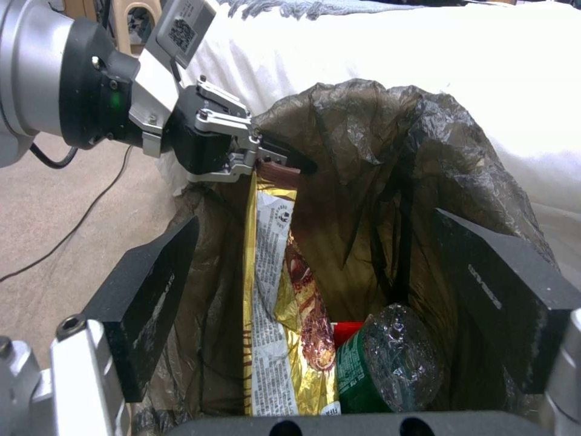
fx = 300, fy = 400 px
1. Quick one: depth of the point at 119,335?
Somewhere near 7.4 centimeters.
